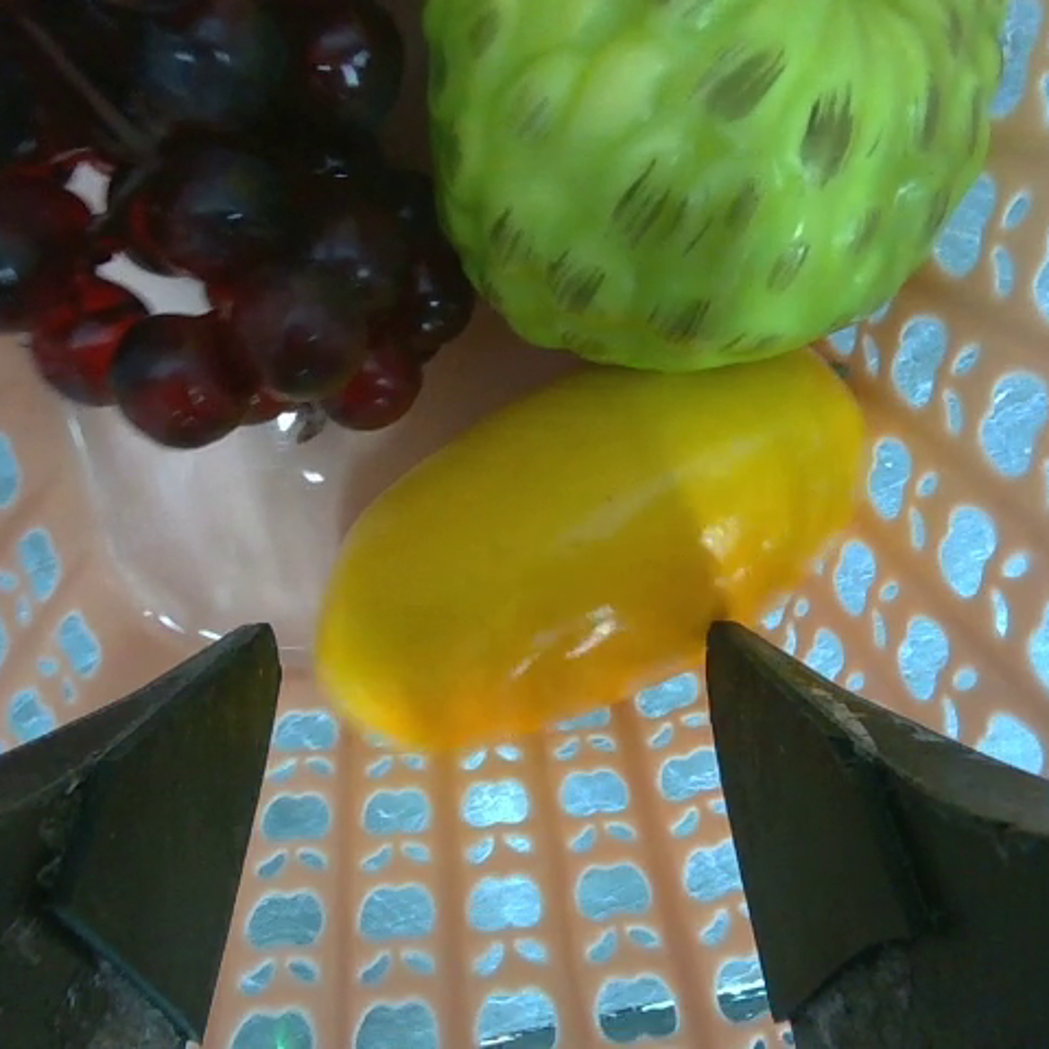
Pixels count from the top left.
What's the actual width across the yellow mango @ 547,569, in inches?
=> 2.2 inches
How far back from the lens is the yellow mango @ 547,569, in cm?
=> 14.0 centimeters
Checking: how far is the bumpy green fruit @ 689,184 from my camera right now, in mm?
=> 92 millimeters
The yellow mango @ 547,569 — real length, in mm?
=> 107 millimeters
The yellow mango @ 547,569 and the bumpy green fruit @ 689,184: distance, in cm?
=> 6.6 centimeters
